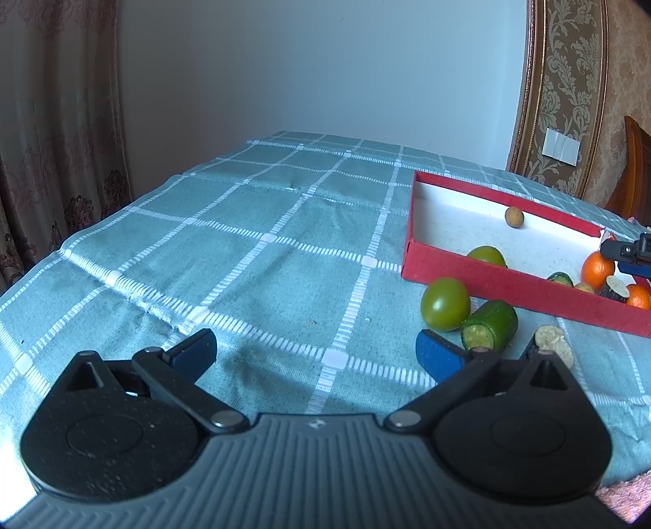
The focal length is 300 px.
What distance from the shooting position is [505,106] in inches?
27.32

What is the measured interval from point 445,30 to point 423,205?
67.4 cm

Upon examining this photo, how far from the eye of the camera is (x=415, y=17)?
1.982 ft

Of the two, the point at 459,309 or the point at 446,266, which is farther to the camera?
the point at 446,266

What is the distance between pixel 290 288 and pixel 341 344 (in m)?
0.059

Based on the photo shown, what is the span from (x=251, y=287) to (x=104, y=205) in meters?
0.920

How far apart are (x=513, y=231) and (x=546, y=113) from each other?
0.693 m

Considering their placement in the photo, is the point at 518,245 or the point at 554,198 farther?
the point at 554,198

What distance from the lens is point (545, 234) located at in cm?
31.1

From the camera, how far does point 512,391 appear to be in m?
0.062

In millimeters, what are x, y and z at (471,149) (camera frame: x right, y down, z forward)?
(472, -329, 794)

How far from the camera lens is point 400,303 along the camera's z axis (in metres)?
0.206

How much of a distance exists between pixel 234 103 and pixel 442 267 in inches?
31.45

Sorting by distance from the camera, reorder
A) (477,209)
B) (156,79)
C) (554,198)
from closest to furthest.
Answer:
(477,209) → (554,198) → (156,79)

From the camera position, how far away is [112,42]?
586mm

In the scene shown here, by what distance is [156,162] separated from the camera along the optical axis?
0.863m

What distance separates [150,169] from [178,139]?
152mm

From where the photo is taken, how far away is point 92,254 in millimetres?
220

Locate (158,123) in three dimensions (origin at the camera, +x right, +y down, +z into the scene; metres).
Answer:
(-0.497, -0.420, 0.792)

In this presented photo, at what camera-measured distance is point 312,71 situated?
0.721 metres

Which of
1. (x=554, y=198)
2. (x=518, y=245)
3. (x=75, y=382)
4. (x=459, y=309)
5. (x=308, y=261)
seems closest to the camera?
(x=75, y=382)

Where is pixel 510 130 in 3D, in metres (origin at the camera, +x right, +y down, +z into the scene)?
(0.571, -0.375, 0.701)

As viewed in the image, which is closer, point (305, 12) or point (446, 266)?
point (446, 266)
